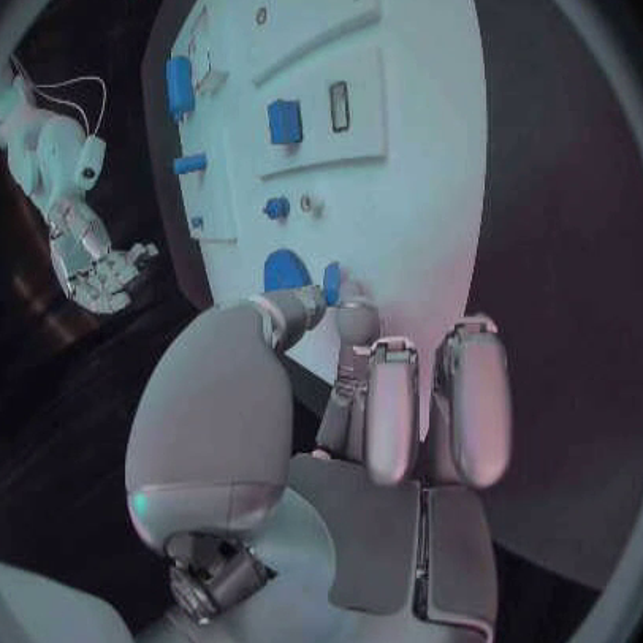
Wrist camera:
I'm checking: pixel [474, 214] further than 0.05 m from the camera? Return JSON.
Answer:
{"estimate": true}
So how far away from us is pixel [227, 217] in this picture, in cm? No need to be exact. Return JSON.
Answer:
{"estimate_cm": 23}
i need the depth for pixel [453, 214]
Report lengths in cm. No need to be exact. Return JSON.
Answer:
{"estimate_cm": 9}
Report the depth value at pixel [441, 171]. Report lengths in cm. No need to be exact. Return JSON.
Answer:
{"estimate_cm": 9}
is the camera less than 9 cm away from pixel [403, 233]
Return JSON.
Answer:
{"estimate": false}
